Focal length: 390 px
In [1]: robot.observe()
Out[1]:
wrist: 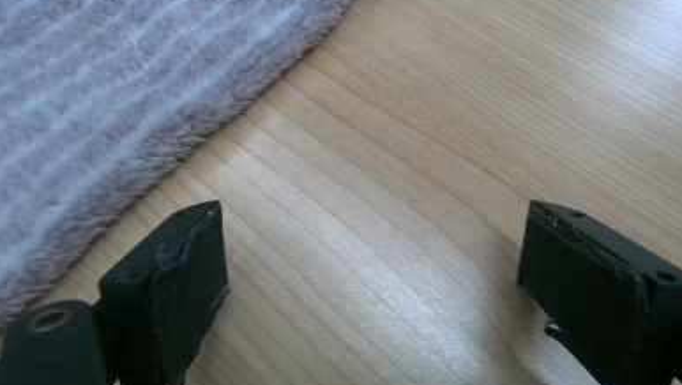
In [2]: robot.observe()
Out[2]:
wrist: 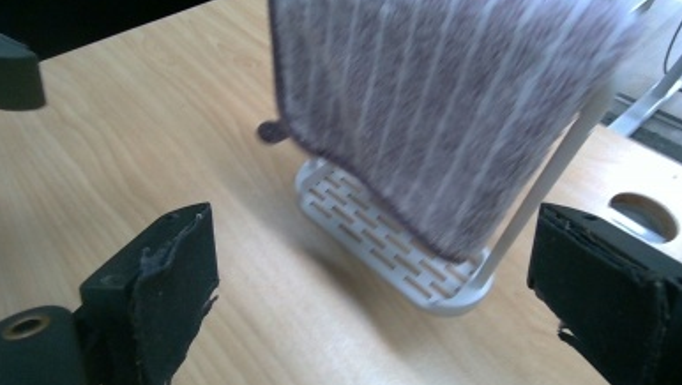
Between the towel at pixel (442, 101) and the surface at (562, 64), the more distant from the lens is the towel at pixel (442, 101).
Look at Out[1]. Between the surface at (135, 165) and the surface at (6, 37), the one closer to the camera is the surface at (135, 165).
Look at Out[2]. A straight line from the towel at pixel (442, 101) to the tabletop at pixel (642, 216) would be 265 mm long.
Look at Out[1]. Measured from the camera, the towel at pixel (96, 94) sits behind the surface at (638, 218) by 24 mm.
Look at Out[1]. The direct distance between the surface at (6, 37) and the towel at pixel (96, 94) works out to 52 mm.
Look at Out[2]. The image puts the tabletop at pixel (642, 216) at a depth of 315 mm.
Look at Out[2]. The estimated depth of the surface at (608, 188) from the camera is 330 mm.
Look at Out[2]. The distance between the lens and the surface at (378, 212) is 306 mm.
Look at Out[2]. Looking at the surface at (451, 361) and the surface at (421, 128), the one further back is the surface at (451, 361).
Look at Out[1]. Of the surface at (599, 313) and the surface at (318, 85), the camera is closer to the surface at (599, 313).
